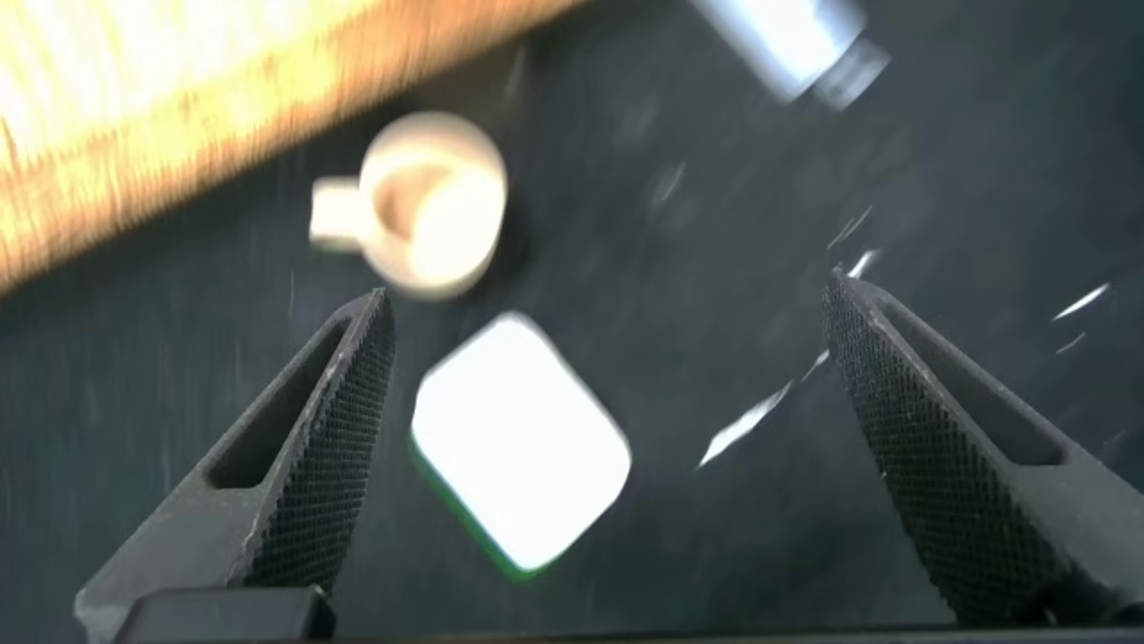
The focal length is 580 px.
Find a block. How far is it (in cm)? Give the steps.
Location: (521, 444)
Edges: (449, 354), (589, 526)
Span in pixels = sqrt((589 - 449)^2 + (526 - 354)^2) = 222 px
Actual span ≈ 9.1 cm
Distance from the camera = focal length * actual span / span in pixels = 580 * 9.1 / 222 = 23.8 cm
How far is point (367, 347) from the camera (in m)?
0.105
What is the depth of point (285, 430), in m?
0.085
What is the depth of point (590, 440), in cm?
24.3
